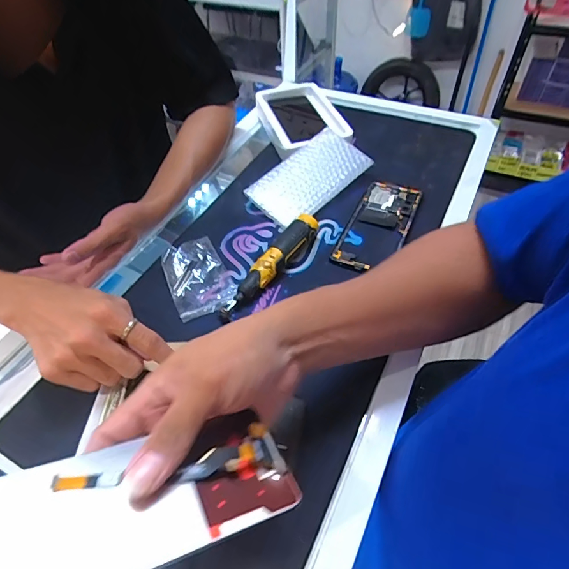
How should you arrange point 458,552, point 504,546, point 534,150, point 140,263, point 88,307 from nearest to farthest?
1. point 504,546
2. point 458,552
3. point 88,307
4. point 140,263
5. point 534,150

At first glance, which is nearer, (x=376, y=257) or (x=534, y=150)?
(x=376, y=257)

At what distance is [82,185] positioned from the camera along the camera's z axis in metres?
0.578

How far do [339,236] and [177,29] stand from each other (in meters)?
0.340

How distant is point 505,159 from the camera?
1888 millimetres

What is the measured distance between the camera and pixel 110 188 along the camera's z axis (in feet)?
1.945

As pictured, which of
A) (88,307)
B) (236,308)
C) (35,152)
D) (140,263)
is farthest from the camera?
(140,263)

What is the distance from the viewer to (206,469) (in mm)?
220

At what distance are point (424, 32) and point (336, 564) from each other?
2.103 meters

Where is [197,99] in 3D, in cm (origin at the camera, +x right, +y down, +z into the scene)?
(-12.7, -26.8, 57.8)

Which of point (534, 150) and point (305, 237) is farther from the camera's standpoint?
point (534, 150)

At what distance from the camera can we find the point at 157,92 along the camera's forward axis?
1.816ft

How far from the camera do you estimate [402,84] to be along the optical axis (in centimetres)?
225.7

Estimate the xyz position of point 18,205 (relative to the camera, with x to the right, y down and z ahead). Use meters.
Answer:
(-0.366, -0.109, 0.548)

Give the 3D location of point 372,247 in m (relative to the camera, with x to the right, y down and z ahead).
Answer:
(0.107, -0.044, 0.482)

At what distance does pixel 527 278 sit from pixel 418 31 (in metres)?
1.863

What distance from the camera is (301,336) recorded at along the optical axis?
0.282m

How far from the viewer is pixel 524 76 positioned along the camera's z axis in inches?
84.89

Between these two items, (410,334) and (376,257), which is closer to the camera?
(410,334)

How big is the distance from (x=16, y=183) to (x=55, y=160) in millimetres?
59

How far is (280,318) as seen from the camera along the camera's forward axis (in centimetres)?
27.6

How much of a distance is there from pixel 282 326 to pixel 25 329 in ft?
0.784

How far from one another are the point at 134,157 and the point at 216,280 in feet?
0.878
